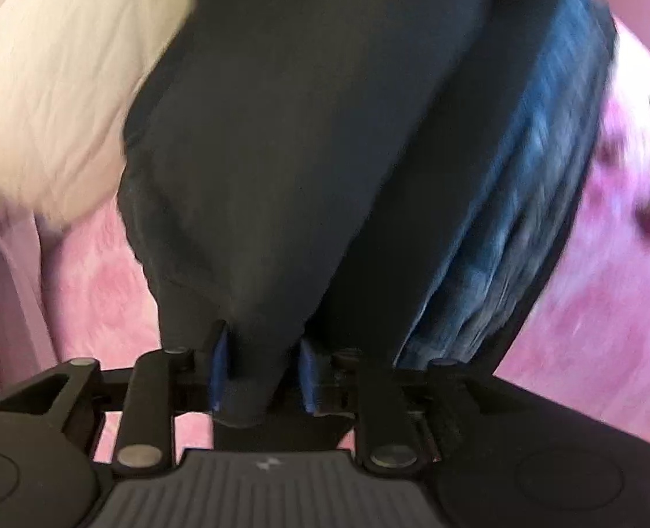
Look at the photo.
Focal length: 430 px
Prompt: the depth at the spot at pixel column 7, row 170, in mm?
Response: About 473 mm.

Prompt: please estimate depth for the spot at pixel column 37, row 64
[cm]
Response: About 37.8 cm.

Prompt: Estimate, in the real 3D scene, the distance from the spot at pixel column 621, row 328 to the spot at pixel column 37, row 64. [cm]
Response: About 60.7 cm.

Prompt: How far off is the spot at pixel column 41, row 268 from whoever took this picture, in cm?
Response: About 55.3 cm.

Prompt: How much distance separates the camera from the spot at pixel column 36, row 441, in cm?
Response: About 5.7 cm.

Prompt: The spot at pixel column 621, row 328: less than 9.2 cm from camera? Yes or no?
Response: No.

